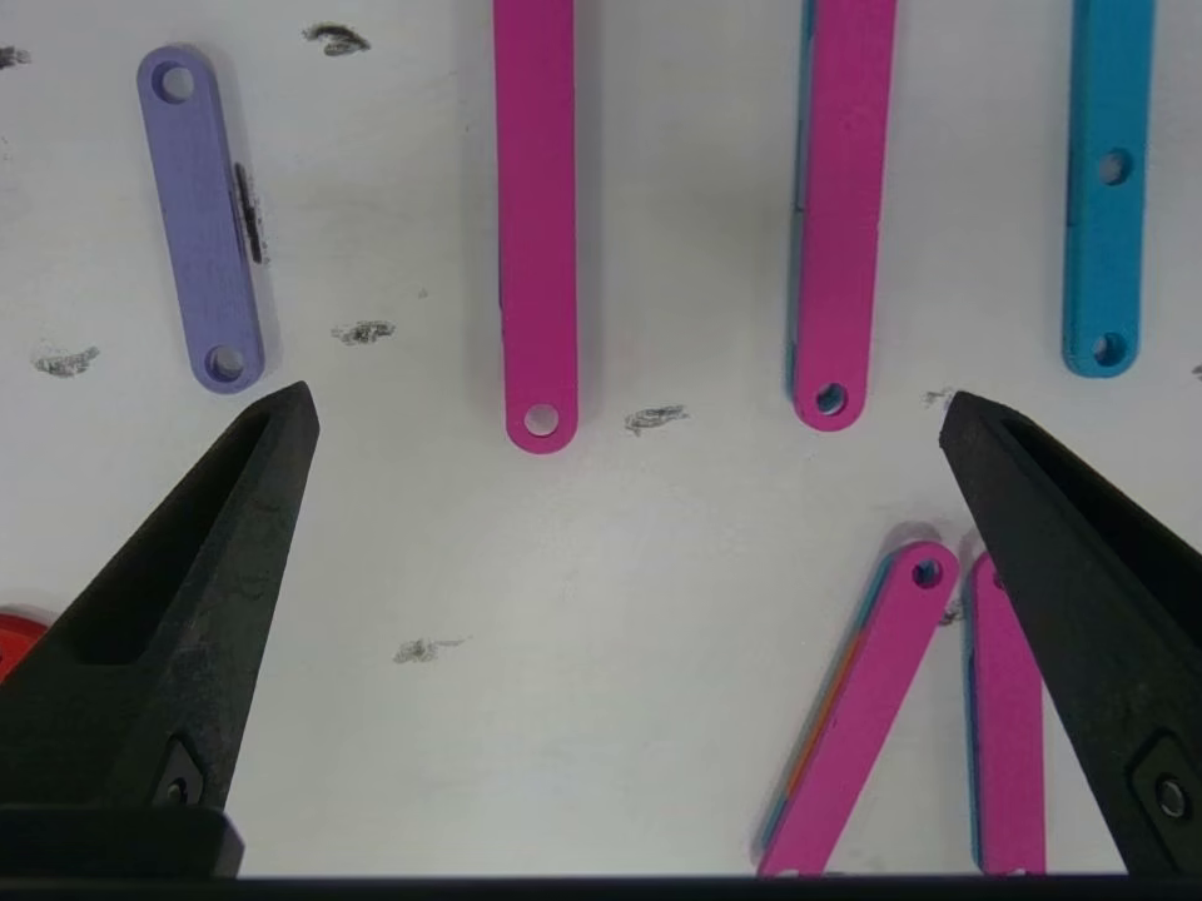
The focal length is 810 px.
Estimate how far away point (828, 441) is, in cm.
24.0
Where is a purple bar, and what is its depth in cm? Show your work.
Location: (202, 218)
Edges: (164, 226), (241, 211)
Size in the image = √((241 - 164)² + (226 - 211)²) = 78 px
Physical size ≈ 2.0 cm
Depth = focal length × physical size / size in the image = 810 × 2.0 / 78 = 20.8 cm
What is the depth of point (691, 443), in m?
0.238
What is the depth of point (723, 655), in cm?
25.4
